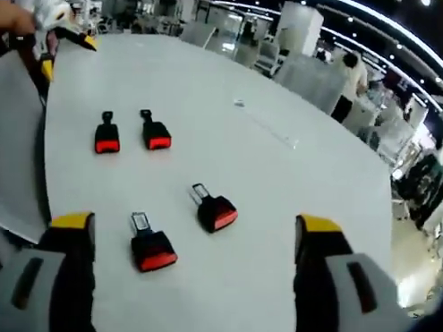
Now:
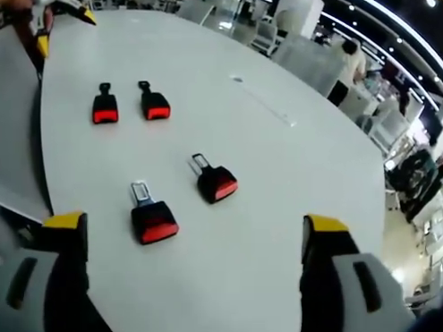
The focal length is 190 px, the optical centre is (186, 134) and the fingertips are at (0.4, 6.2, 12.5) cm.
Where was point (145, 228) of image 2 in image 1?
[144, 257]
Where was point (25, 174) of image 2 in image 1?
[29, 201]
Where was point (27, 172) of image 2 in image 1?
[31, 200]
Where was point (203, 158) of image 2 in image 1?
[203, 188]
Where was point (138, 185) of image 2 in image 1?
[138, 215]
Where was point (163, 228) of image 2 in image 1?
[162, 257]
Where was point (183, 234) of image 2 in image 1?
[181, 262]
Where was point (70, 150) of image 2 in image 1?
[72, 180]
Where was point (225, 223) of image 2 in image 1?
[225, 252]
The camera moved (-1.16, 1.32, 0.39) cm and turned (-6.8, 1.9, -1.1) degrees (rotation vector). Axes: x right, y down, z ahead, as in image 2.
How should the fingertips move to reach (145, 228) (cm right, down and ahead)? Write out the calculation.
Same point in image 1: (144, 257)
Lens distortion: too large to triangulate
Depth: about 19.8 cm
Right of the camera: about -4.9 cm
Down from the camera: about 11.0 cm
From the fingertips = (right, down, depth) - fingertips = (-4.9, 11.0, 19.8) - (0.4, 6.2, 12.5) = (-5.3, 4.8, 7.3) cm
If I closed now, would that point be between the fingertips? no
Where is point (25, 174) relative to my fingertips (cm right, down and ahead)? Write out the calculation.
Same point in image 1: (29, 201)
Lens distortion: too large to triangulate
Depth: about 20.2 cm
Right of the camera: about -24.1 cm
Down from the camera: about 5.9 cm
From the fingertips = (right, down, depth) - fingertips = (-24.1, 5.9, 20.2) - (0.4, 6.2, 12.5) = (-24.5, -0.3, 7.7) cm
If I closed now, would that point be between the fingertips? no
